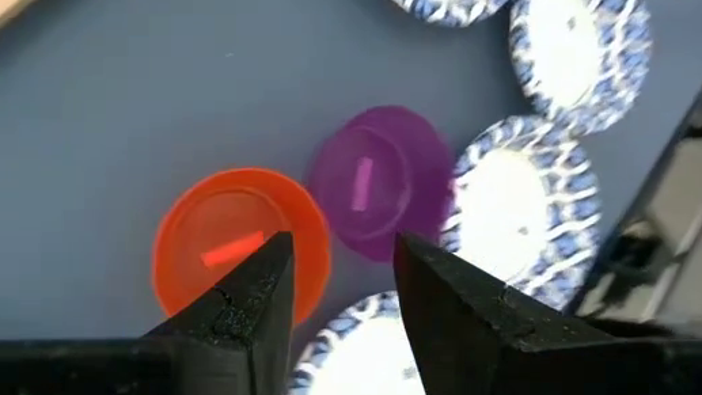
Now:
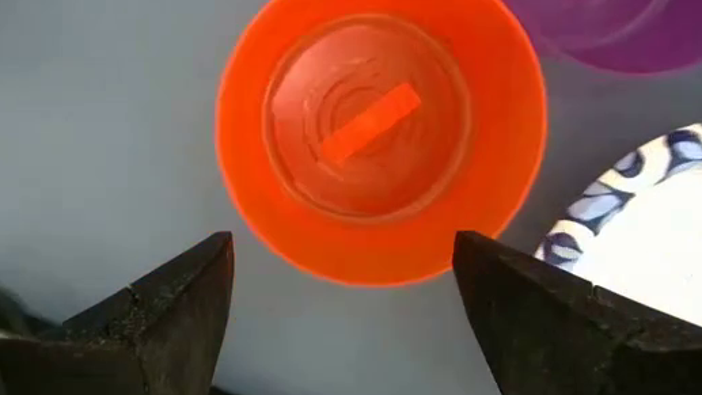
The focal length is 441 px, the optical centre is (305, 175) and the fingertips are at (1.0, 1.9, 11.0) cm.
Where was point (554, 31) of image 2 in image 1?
[341, 225]
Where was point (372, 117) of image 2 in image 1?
[239, 244]
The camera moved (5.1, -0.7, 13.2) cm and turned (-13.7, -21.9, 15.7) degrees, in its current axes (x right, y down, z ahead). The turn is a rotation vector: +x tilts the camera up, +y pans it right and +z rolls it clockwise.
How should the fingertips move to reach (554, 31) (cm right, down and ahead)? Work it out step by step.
Same point in image 1: (341, 225)
Lens distortion: small
Without the rotation = (341, 225) rotated by (13.7, 21.9, -15.7) degrees = (524, 80)
Shift in y = 80 − 31 = 49 px
Pixels from centre = 80 − 175 = -95 px
Depth = (focal length × move down − pixels from centre × move ahead) / shift = (441 × (-0.7) − (-95) × 13.2) / 49 = (-308.7 − (-1254)) / 49 = 945.3 / 49 = 19.3 cm
Right of the camera ≈ 11.1 cm
Down from the camera ≈ -6.3 cm
From the fingertips = (right, down, depth) − fingertips = (11.1, -6.3, 19.3) − (1.0, 1.9, 11.0) = (10.1, -8.2, 8.3) cm
If I closed now, would that point be between the fingertips? no
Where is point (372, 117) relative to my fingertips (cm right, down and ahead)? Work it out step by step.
Same point in image 1: (239, 244)
Lens distortion: small
Without the rotation = (239, 244) rotated by (13.7, 21.9, -15.7) degrees = (415, 130)
Shift in x = 415 − 372 = 43 px
Pixels from centre = 415 − 305 = 110 px
Depth = (focal length × move right − pixels from centre × move ahead) / shift = (441 × 5.1 − 110 × 13.2) / 43 = (2249.1 − 1452) / 43 = 797.1 / 43 = 18.5 cm
Right of the camera = (x − centre x) × depth / focal length = (372 − 305) × 18.5 / 441 = 2.8 cm
Down from the camera = (y − centre y) × depth / focal length = (117 − 175) × 18.5 / 441 = -2.4 cm
From the fingertips = (right, down, depth) − fingertips = (2.8, -2.4, 18.5) − (1.0, 1.9, 11.0) = (1.8, -4.3, 7.5) cm
If I closed now, would that point be between the fingertips? no
